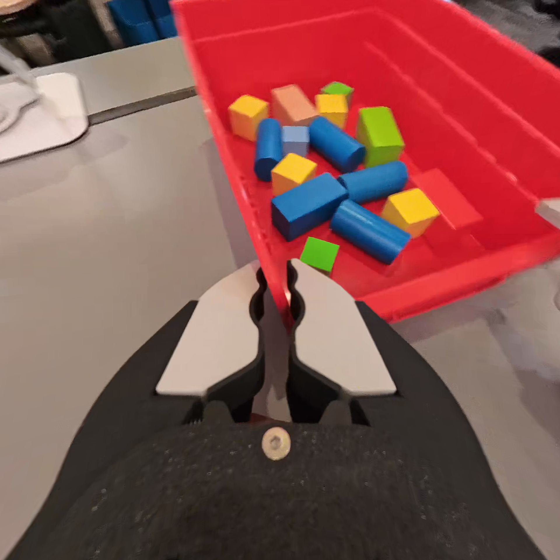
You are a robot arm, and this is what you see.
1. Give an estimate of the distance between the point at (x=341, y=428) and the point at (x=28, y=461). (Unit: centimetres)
21.3 cm
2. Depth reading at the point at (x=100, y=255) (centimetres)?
21.3 cm
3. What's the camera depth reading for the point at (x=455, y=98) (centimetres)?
20.2 cm
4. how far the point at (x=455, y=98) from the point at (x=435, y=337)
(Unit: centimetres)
20.5 cm
